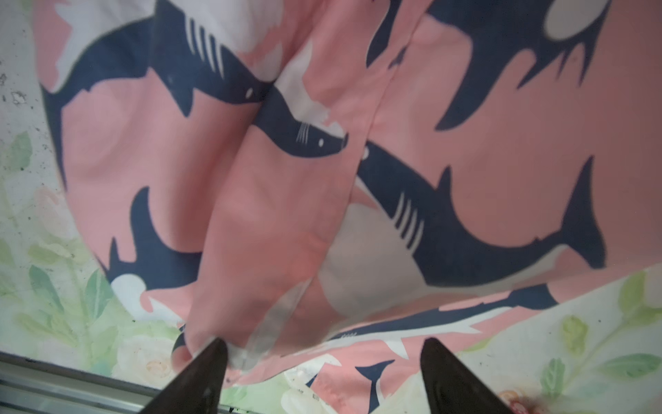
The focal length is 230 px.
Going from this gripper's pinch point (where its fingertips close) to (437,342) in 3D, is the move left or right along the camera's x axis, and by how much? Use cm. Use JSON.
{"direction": "right", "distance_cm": 4.4}

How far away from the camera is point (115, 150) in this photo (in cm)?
8.7

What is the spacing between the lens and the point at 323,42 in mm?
97

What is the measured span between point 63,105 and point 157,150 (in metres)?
0.036

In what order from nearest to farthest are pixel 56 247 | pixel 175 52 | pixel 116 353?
pixel 175 52, pixel 56 247, pixel 116 353

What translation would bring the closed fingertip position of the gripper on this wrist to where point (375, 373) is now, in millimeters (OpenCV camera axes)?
(48, 84, 120)

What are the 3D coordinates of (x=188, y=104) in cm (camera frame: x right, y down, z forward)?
(-4.9, -3.8, 8.3)

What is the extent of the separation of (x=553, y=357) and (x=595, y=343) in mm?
36

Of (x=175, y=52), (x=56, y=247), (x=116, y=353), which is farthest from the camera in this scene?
(x=116, y=353)

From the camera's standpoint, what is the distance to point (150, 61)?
8.1cm

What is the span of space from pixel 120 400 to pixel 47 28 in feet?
1.033

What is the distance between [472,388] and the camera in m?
0.067

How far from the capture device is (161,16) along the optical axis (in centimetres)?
7.5

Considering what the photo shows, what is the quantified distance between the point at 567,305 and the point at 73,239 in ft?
1.429

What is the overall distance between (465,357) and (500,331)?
38 millimetres

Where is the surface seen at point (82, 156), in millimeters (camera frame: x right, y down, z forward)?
(-91, -22, 87)

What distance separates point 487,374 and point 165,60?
1.021 ft

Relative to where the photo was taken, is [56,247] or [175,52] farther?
[56,247]

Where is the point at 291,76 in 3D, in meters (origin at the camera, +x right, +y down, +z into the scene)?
(-0.014, -0.056, 0.098)

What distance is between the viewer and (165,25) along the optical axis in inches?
2.99

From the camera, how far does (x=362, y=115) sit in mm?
99

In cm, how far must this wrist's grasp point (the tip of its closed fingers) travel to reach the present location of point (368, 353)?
13.4

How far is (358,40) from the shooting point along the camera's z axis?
0.319ft

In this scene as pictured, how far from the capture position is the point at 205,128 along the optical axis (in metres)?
0.087

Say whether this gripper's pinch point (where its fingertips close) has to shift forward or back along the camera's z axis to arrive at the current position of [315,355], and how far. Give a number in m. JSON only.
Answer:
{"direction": "forward", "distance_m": 0.112}

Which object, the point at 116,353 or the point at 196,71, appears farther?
the point at 116,353

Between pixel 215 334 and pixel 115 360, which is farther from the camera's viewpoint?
pixel 115 360
